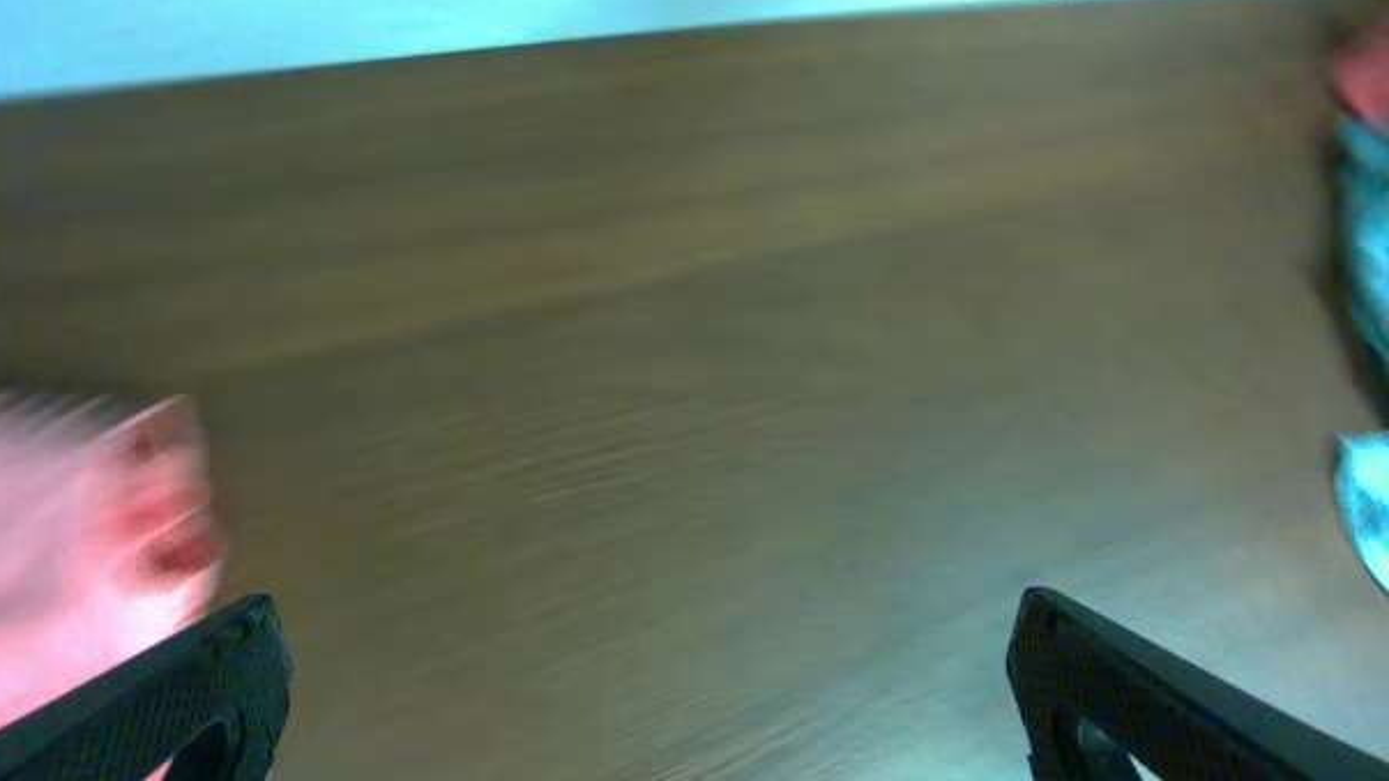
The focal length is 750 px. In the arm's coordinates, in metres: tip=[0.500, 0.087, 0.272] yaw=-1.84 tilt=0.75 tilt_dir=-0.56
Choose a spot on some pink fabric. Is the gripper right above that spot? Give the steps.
Pink fabric: at (65, 537)
Where the gripper would land: (499, 579)
Offset right in the image ~ -0.158 m
Offset up in the image ~ 0.015 m
Image right, in the arm's axes = (cos(yaw), sin(yaw)) = (cos(-1.84), sin(-1.84)) = (-0.266, -0.964)
Image up, in the arm's axes = (-sin(yaw), cos(yaw)) = (0.964, -0.266)
Move = offset right * image right + offset up * image up = -0.158 * (-0.266, -0.964) + 0.015 * (0.964, -0.266) = (0.056, 0.148) m
Goal = tip + move = (0.500, 0.087) + (0.056, 0.148) = (0.556, 0.235) m
Length of the move = sqrt(0.056**2 + 0.148**2) = 0.158 m
Lined up (within 0.02 m)? 0.158 >= 0.02, so no
